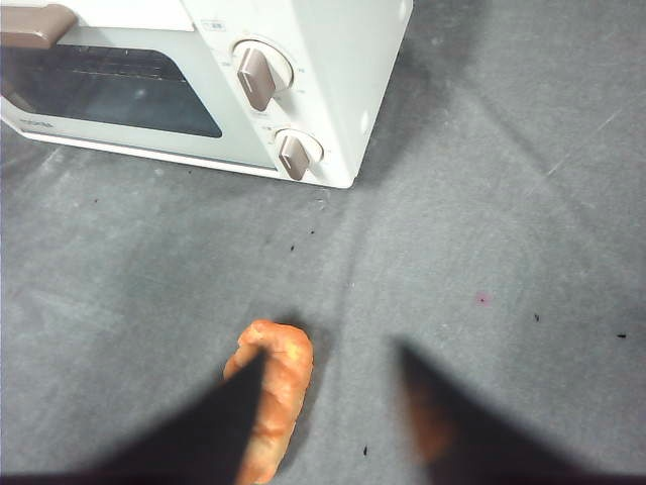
Prompt: distance from camera to the spot at pixel x=383, y=141? Round it. Spell it out.
Response: Forty-one centimetres

Prompt: distance from camera to the spot at pixel x=131, y=57? Round it. Spell it out.
Response: Thirty-two centimetres

Prompt: distance from camera to the spot at pixel x=145, y=452? Round it. Spell it out.
Response: Seven centimetres

Prompt: distance from camera to the spot at pixel x=326, y=298? Round it. Spell it out.
Response: Thirty-six centimetres

Prompt: distance from camera to the spot at pixel x=194, y=259? Round it. Spell it out.
Response: Forty centimetres

Prompt: distance from camera to the spot at pixel x=2, y=178? Round it. Spell it out.
Response: Fifty centimetres

Prompt: In this picture, how far from the camera is the spot at pixel x=374, y=164? Round it. Spell it out.
Response: Forty centimetres

